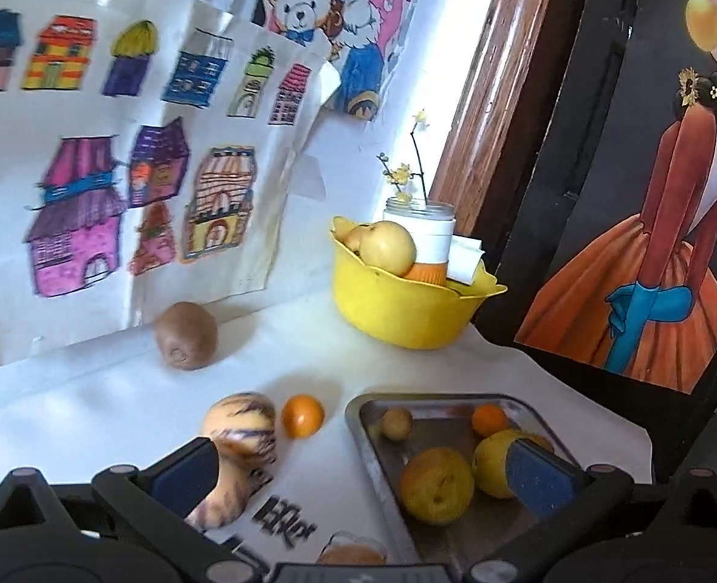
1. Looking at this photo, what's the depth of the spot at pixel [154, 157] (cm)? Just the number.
29.4
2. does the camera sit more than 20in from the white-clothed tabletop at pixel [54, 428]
No.
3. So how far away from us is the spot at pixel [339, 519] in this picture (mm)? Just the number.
268
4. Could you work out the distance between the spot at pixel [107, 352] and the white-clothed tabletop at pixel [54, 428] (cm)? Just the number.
8.7
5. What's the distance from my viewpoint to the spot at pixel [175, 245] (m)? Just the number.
0.351
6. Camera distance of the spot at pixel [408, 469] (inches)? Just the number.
11.1
